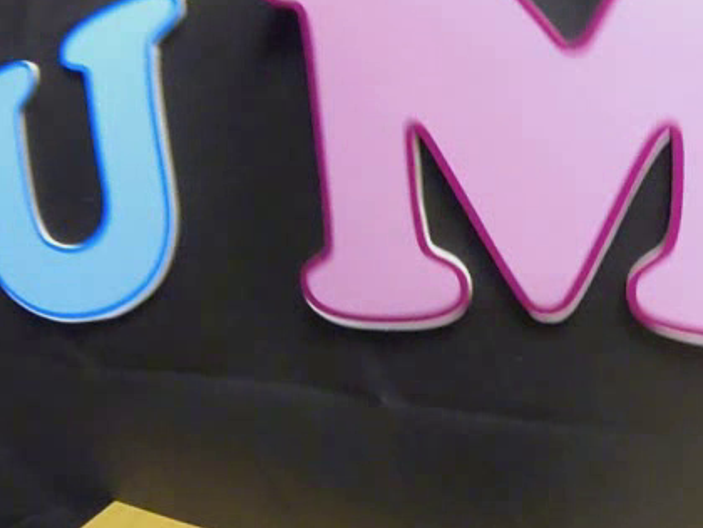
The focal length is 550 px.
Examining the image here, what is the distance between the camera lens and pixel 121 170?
38.6 centimetres

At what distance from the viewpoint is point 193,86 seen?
338 mm

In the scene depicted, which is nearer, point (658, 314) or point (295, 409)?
point (658, 314)

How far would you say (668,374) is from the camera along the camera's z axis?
269 mm

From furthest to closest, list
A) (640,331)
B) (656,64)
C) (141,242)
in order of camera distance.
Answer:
(141,242) > (640,331) > (656,64)

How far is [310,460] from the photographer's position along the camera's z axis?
0.43 metres

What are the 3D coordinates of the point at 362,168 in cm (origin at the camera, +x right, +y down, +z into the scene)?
(0.4, -6.2, 30.5)

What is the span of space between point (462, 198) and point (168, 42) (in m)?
0.24

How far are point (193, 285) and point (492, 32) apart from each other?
0.28 m

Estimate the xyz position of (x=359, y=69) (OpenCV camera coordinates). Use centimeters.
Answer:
(-0.1, -12.5, 28.5)

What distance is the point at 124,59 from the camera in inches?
13.92

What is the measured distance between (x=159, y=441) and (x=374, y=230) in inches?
15.13

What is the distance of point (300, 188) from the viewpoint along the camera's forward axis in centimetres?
33.2

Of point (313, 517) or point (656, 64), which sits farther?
point (313, 517)

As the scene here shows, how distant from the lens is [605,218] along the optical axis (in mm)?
253

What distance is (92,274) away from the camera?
44.5 cm

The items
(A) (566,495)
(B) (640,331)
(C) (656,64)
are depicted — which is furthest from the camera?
(A) (566,495)

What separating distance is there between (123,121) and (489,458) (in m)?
0.40

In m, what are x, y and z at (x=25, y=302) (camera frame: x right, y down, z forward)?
(-0.359, 0.022, 0.506)

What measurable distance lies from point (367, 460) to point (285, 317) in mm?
151

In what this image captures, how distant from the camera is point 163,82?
0.35m

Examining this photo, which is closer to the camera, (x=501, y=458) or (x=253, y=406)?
(x=501, y=458)

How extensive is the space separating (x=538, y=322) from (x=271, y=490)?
341mm
